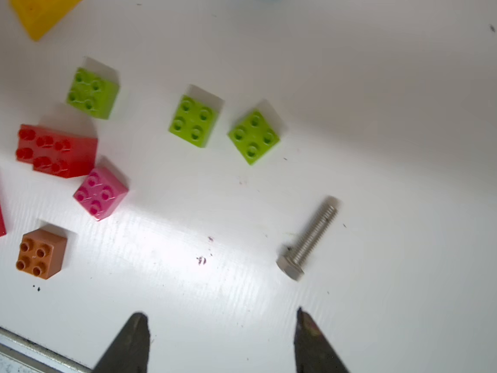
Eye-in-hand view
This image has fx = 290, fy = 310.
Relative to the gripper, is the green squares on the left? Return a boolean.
False

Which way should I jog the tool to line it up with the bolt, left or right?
right

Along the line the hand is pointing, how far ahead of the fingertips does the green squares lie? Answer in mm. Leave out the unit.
159

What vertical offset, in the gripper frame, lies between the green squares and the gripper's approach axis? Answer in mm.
up by 4

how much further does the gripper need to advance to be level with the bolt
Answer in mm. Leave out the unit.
139

